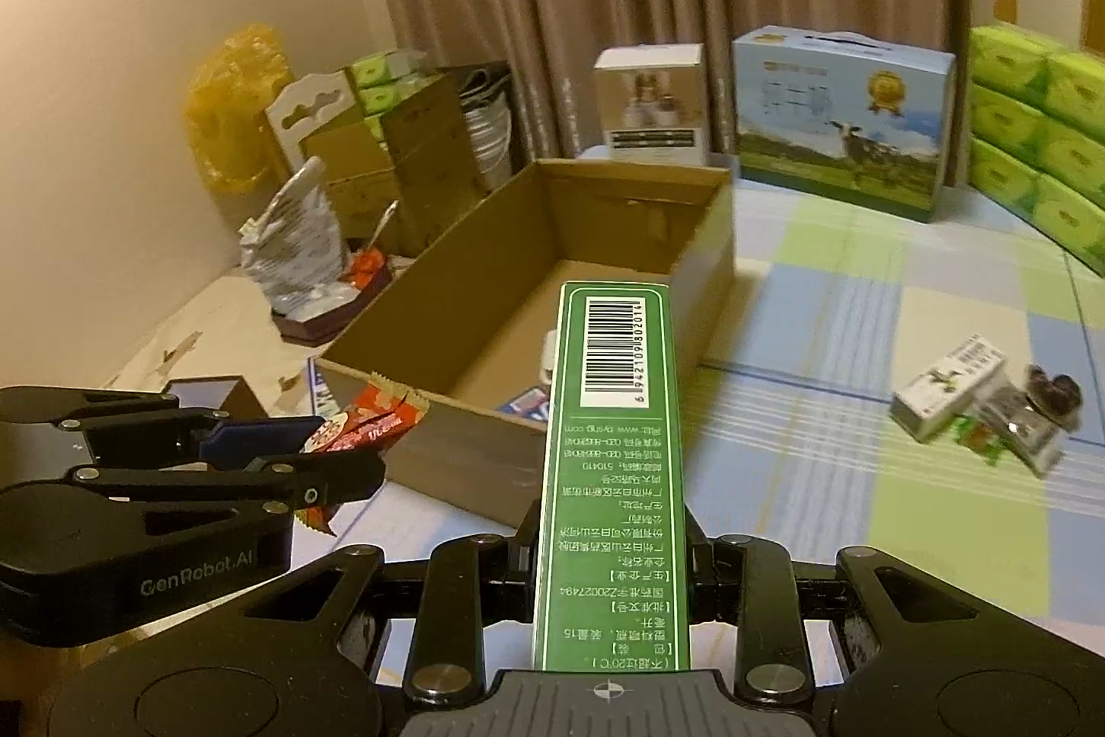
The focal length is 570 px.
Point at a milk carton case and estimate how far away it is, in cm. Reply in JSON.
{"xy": [847, 116], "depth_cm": 60.0}
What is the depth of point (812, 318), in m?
0.528
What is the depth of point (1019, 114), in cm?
53.2
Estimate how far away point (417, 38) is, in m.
1.714
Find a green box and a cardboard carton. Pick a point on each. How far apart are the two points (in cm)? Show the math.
Green box: at (611, 561), depth ≈ 9.9 cm
Cardboard carton: at (463, 323), depth ≈ 52.2 cm
Gap in the image plane ≈ 15.9 cm
Depth gap = 52.2 - 9.9 = 42.3 cm
Straight-line distance = √(gap in the image plane² + depth gap²) = √(15.9² + 42.3²) = 45.2 cm
